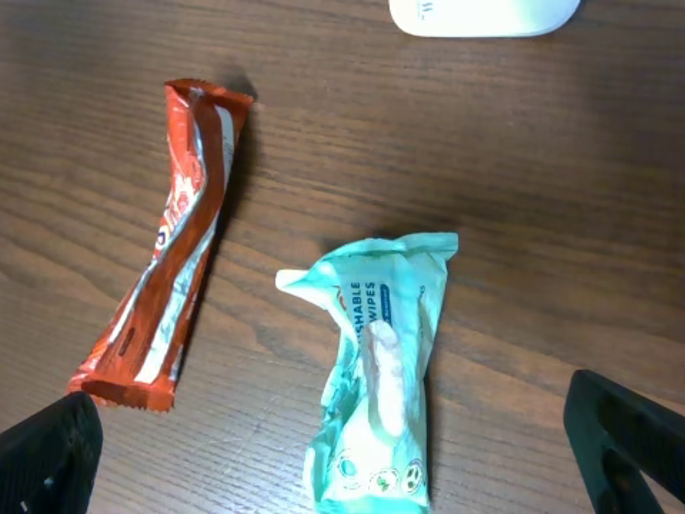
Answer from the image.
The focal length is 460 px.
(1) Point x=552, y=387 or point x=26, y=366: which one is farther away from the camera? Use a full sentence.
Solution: Of the pair point x=552, y=387 and point x=26, y=366, the one farther out is point x=26, y=366.
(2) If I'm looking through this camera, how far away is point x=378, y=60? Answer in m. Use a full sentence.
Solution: Seen from the camera, point x=378, y=60 lies at a depth of 0.25 m.
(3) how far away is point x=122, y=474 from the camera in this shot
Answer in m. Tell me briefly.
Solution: The camera depth at point x=122, y=474 is 0.24 m.
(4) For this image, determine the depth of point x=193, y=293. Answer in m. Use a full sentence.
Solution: From where the picture was taken, point x=193, y=293 is about 0.23 m away.
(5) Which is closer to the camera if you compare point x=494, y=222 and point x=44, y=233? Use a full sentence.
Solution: Point x=494, y=222 and point x=44, y=233 differ in depth, and the closer of them is point x=494, y=222.
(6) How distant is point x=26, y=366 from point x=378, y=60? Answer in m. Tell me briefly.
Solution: The estimated distance from point x=26, y=366 to point x=378, y=60 is 0.27 m.
